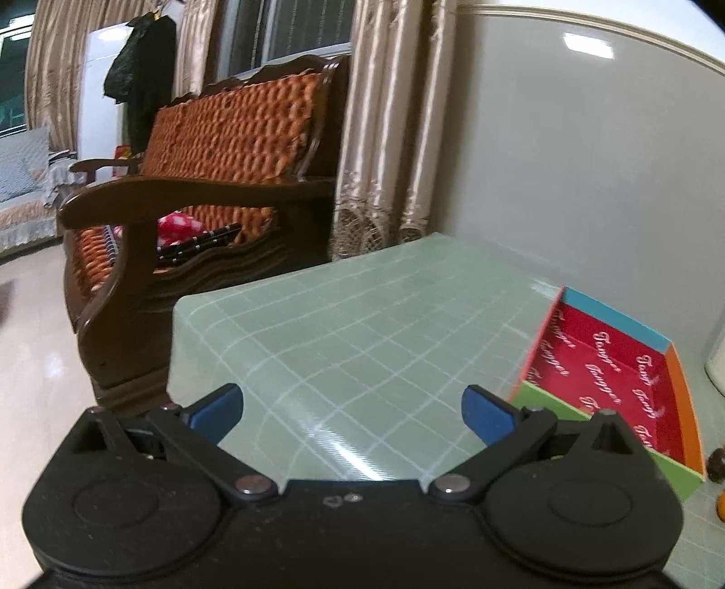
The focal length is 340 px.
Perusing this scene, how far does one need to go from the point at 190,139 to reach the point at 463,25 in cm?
106.9

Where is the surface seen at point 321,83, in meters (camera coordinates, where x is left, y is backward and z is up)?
(0.078, -0.649, 0.508)

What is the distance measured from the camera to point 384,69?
1.757ft

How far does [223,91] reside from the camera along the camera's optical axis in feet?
3.25

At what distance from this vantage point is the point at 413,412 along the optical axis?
226 millimetres

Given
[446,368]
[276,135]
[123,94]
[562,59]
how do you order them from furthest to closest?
[123,94] → [276,135] → [562,59] → [446,368]

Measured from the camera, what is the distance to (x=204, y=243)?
2.289 ft

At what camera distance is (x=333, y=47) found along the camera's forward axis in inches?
33.07

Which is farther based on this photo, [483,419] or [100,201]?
[100,201]

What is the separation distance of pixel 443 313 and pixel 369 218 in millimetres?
341

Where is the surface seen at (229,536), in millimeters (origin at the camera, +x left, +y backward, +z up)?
(21, -44, -39)

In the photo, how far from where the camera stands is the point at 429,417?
0.734 feet

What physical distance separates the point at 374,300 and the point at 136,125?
198.3 centimetres

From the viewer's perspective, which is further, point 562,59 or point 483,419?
point 562,59

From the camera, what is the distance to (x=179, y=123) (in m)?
1.22

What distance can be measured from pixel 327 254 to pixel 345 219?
153 millimetres

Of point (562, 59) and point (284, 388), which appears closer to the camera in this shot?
point (284, 388)

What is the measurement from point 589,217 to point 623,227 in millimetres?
69

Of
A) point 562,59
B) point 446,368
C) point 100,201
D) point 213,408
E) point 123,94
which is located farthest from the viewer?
point 123,94

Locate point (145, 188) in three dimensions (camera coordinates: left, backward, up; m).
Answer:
(0.326, -0.427, 0.182)

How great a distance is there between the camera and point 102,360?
19.13 inches

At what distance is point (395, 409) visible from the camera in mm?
226

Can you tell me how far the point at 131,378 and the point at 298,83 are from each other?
30.34 inches
